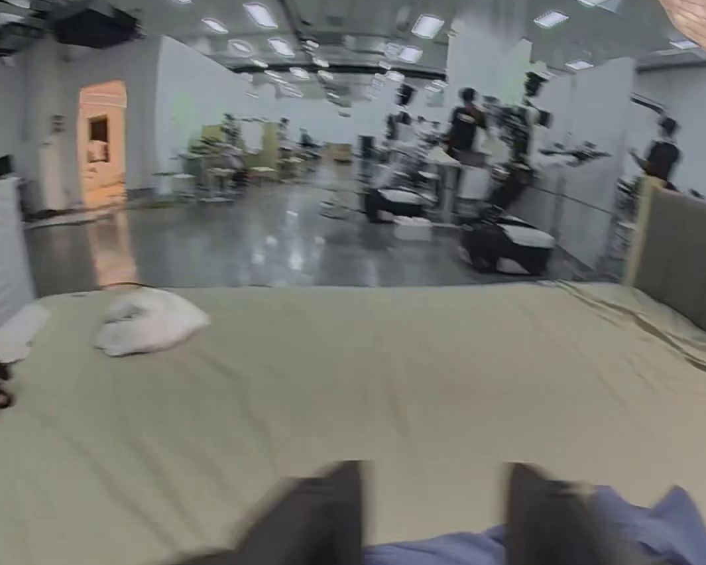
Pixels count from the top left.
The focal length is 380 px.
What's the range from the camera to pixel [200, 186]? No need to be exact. That's 591 centimetres.
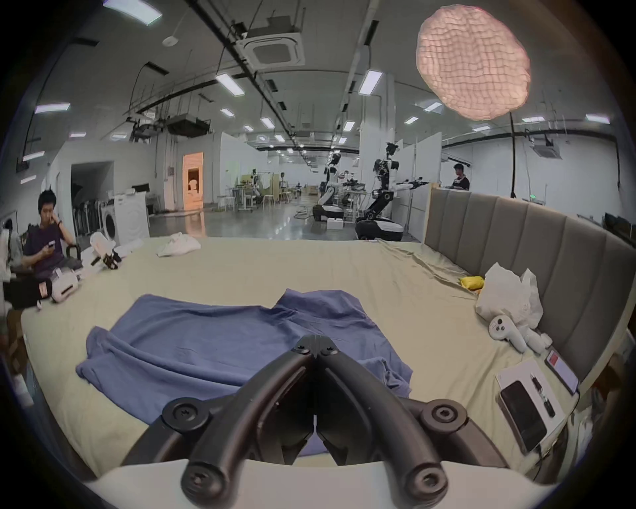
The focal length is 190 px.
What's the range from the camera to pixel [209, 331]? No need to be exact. That's 34 centimetres.
